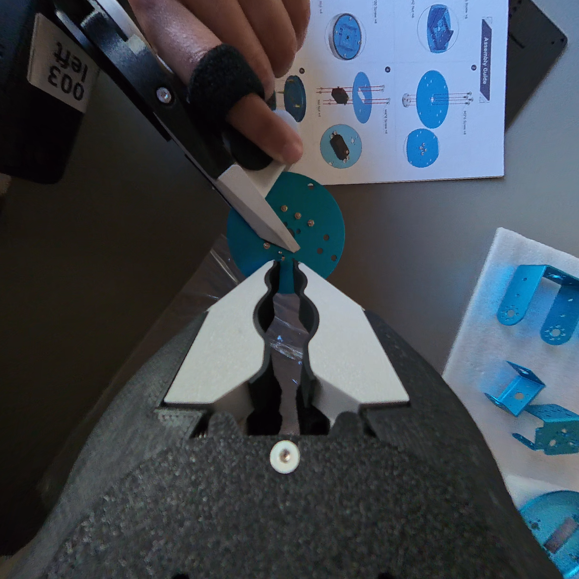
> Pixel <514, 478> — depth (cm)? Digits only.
26.4
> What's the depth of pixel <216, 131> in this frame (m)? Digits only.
0.120
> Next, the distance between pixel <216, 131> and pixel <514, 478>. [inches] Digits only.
16.7
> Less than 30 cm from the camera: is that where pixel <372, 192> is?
yes
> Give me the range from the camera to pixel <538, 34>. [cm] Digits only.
23.7
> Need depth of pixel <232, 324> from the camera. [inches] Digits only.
3.5
